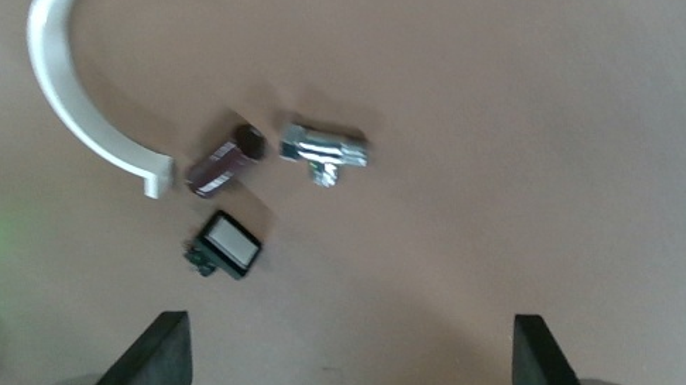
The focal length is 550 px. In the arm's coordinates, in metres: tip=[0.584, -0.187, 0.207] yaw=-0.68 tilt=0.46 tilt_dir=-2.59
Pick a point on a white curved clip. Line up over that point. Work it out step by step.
White curved clip: at (51, 52)
Where the gripper would land: (421, 69)
Gap right in the image ≈ -0.255 m
Gap up in the image ≈ 0.005 m
Image right, in the arm's axes = (cos(yaw), sin(yaw)) = (cos(-0.68), sin(-0.68)) = (0.778, -0.629)
Image up, in the arm's axes = (-sin(yaw), cos(yaw)) = (0.629, 0.778)
Move = gap right × image right + gap up × image up = -0.255 × (0.778, -0.629) + 0.005 × (0.629, 0.778) = (-0.195, 0.164) m
Goal = tip + move = (0.584, -0.187) + (-0.195, 0.164) = (0.389, -0.023) m
Length of the move = √((-0.195)² + 0.164²) = 0.255 m
Lined up before moving (within 0.02 m)? 0.255 ≥ 0.02, so no
